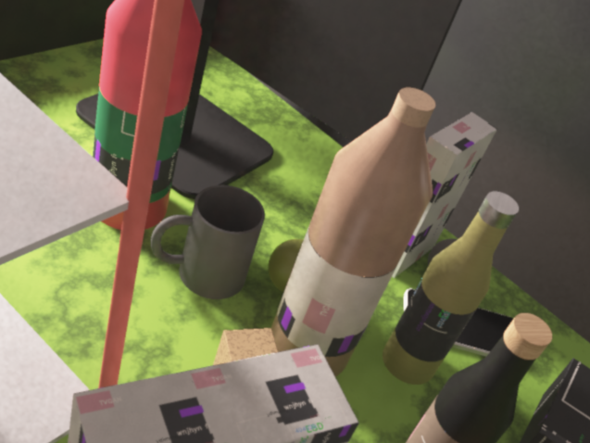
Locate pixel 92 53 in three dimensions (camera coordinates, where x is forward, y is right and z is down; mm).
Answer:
(1065, -285, -237)

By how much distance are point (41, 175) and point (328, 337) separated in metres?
0.318

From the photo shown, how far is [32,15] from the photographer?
0.987 m

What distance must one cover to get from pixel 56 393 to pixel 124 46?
314mm

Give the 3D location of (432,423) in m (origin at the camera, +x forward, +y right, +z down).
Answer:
(0.609, 0.113, 0.166)

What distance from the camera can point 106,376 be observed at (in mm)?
616

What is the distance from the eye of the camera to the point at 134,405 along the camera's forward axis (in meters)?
0.446

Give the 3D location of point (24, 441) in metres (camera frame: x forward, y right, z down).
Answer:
(0.614, -0.221, 0.180)

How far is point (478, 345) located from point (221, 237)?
0.319m

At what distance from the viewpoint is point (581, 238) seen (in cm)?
104.6

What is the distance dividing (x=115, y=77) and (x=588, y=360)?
0.617m

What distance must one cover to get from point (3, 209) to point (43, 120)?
9.6cm

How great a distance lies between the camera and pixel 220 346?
0.659 meters

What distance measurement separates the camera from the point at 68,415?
2.103 feet

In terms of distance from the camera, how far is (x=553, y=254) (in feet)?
3.561

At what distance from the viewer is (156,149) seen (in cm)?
46.7

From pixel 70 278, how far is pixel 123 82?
0.206 metres

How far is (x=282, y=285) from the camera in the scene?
0.794 meters
